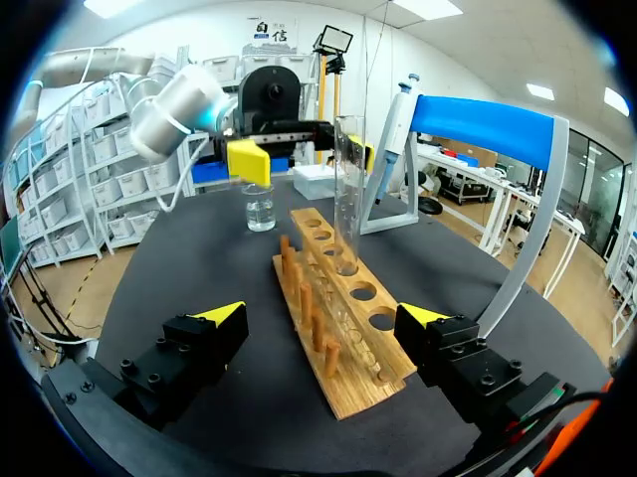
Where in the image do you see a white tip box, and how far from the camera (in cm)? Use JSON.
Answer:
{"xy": [318, 179], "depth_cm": 53.2}

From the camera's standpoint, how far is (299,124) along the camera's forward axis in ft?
0.662

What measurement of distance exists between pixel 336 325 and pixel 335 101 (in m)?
2.051

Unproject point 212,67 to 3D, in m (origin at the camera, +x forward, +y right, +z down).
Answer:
(1.100, -0.872, -1.305)

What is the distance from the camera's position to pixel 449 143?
8.454ft

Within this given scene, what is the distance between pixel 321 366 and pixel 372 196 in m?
0.293

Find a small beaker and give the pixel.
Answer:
[259,209]

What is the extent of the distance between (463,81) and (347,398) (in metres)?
4.651

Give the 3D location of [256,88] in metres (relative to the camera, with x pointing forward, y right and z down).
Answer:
(0.178, -0.071, -0.153)

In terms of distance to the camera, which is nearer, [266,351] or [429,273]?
[266,351]

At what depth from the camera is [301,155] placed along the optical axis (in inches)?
87.94

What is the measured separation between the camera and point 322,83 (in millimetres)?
1424

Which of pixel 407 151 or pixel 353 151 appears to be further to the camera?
pixel 407 151

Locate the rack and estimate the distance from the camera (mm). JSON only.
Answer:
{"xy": [343, 328], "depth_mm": 201}

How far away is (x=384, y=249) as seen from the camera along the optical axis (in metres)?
0.355

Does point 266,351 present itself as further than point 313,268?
No

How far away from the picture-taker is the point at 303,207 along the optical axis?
1.675 feet

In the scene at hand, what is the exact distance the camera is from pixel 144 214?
1424 millimetres

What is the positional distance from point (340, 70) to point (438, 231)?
73.92 inches

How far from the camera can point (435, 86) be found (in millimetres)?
2431
